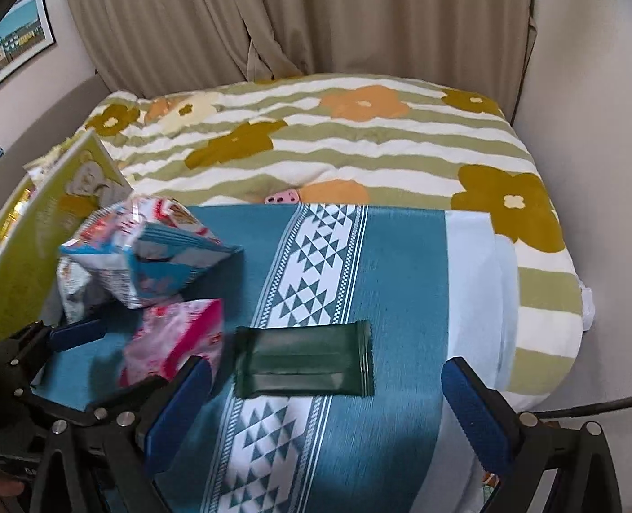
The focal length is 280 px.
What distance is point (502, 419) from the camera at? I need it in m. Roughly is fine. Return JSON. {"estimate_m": 0.06}
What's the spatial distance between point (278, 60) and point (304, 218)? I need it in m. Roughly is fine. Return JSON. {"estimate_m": 1.09}
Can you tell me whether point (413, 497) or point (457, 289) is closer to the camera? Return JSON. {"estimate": "point (413, 497)"}
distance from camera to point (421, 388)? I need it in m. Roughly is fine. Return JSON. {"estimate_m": 0.15}
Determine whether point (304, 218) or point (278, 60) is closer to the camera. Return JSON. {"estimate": "point (304, 218)"}
